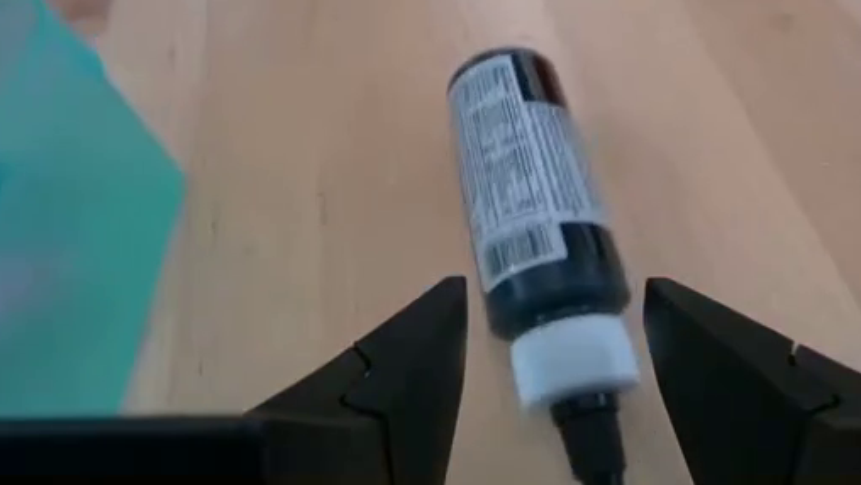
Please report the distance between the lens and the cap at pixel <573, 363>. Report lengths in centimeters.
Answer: 11.1 centimeters
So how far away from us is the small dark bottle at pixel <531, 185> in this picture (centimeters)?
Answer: 12.8 centimeters
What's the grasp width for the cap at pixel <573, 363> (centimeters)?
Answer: 1.5 centimeters
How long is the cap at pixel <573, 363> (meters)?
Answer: 0.026 meters
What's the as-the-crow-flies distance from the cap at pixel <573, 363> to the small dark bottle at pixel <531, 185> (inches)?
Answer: 1.6 inches
